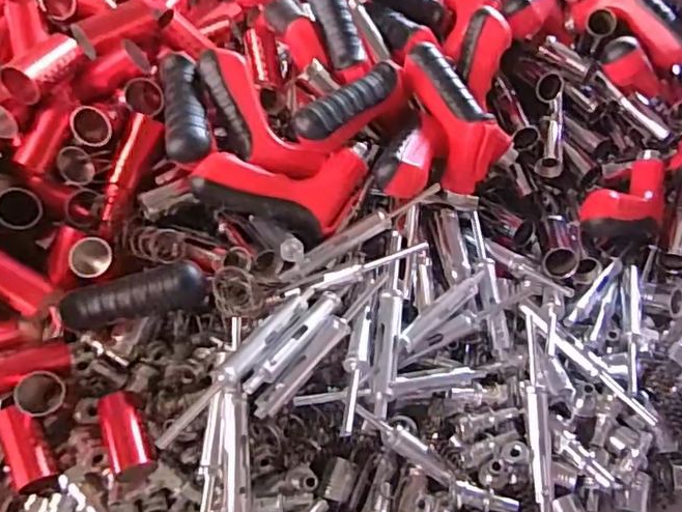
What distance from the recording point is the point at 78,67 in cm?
54.7

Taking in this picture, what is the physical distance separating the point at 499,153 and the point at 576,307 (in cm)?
18.0

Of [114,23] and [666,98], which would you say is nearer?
[114,23]

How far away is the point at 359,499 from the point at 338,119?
0.300m

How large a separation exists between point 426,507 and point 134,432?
0.219 metres

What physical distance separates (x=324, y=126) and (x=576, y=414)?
0.315 m

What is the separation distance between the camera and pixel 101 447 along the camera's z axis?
0.458m

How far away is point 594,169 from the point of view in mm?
598

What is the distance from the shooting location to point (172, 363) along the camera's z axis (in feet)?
1.682

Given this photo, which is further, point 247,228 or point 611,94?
point 611,94

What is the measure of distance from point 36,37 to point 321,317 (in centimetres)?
33.2

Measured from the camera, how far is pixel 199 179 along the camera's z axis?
48.3 cm

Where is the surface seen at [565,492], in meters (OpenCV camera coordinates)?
(0.175, 0.184, 0.432)

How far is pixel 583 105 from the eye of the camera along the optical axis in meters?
0.638

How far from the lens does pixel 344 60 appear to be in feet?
1.813

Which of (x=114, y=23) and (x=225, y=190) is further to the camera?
(x=114, y=23)

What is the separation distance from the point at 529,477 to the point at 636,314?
17.7 cm

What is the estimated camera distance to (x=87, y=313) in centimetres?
46.7

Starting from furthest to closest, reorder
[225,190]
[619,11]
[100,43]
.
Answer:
[619,11]
[100,43]
[225,190]

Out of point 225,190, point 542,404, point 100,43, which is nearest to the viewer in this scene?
point 542,404

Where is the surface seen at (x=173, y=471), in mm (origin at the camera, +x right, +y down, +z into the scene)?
(-122, 162, 460)

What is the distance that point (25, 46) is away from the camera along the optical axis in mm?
539

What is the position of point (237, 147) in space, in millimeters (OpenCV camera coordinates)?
(-81, -88, 523)
